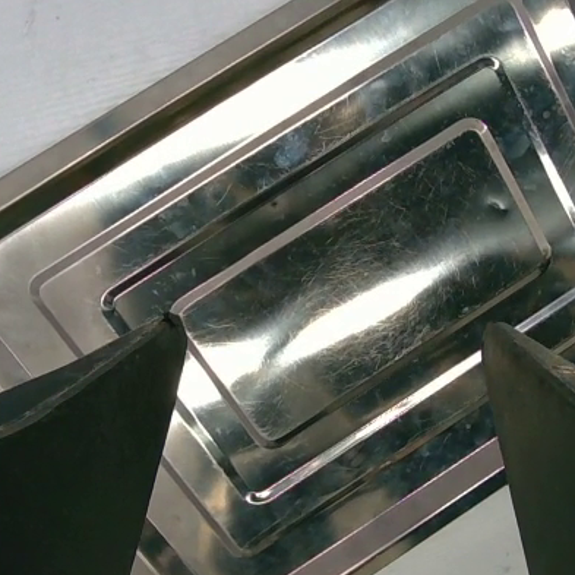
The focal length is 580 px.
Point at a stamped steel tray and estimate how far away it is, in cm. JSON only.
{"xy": [435, 151], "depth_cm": 27.7}
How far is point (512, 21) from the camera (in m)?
0.273
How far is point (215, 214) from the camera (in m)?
0.264
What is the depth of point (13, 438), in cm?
7.8
